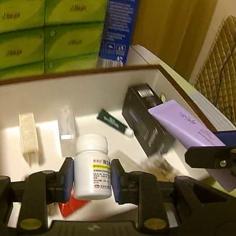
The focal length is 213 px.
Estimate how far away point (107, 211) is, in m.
0.301
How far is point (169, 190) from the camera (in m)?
0.091
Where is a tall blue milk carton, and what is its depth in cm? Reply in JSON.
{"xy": [120, 16], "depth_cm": 44.8}
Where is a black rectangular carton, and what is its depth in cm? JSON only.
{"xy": [147, 121], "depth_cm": 36.8}
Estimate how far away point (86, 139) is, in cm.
15.3
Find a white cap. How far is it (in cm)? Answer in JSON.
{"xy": [92, 143], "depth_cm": 15.1}
